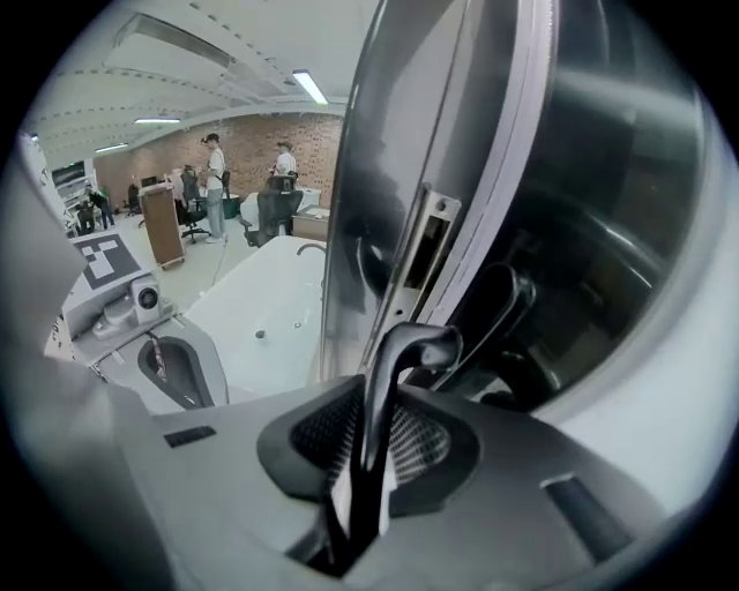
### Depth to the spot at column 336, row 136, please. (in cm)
about 287.8cm

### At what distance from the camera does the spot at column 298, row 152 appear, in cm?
about 310.0cm

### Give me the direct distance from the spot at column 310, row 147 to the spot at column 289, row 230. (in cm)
about 278.6cm

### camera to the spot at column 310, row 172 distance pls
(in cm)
about 335.4cm

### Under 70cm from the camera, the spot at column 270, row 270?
no

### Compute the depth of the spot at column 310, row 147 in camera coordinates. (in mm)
about 3025mm

